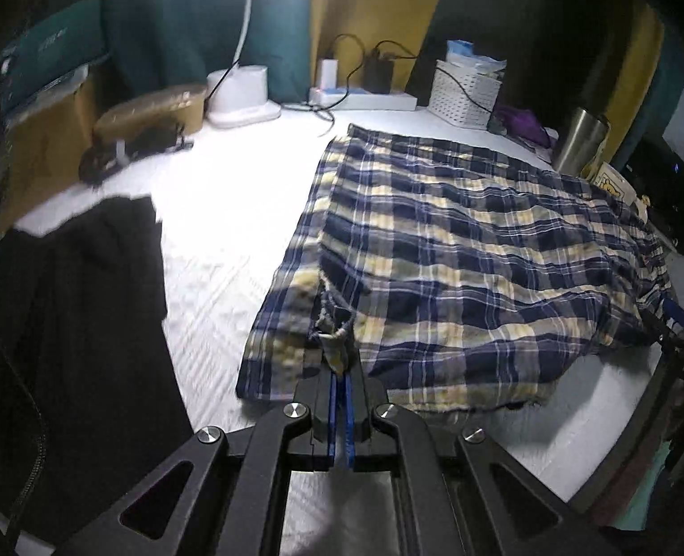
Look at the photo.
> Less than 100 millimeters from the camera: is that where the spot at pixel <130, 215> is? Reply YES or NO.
NO
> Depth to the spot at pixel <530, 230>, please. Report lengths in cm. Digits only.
20.6
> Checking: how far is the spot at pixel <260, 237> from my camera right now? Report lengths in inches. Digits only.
7.3
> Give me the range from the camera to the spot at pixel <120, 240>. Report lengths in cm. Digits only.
14.9
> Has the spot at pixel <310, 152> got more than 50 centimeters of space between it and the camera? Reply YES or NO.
NO
